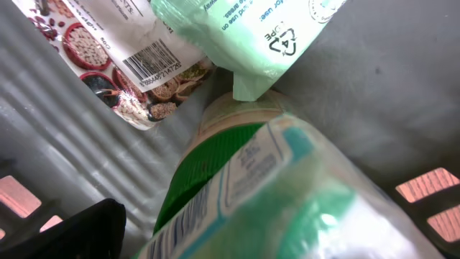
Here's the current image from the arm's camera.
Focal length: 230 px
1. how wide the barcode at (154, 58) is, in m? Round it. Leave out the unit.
0.01
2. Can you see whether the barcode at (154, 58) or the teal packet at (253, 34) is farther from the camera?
barcode
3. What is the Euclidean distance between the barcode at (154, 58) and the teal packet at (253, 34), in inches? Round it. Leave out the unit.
2
